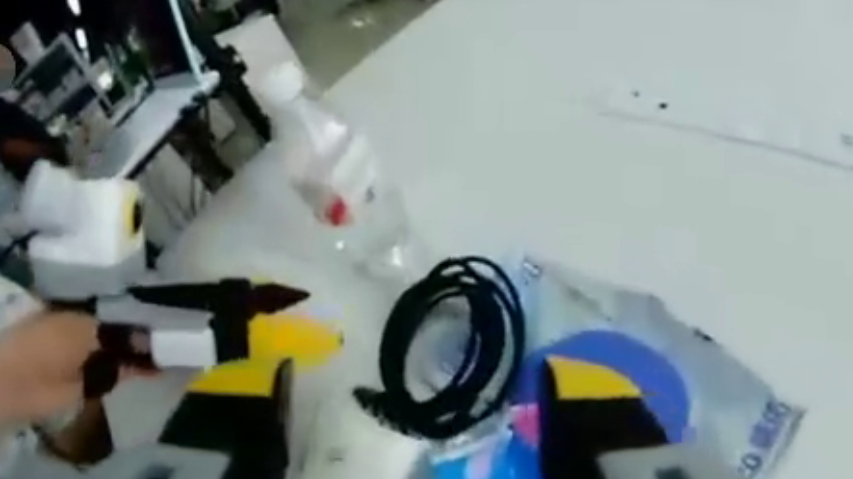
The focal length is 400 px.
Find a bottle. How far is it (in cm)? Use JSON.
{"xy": [332, 162], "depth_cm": 25.2}
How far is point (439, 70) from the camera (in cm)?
54.7
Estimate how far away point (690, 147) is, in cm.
27.5
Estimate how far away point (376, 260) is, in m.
0.322
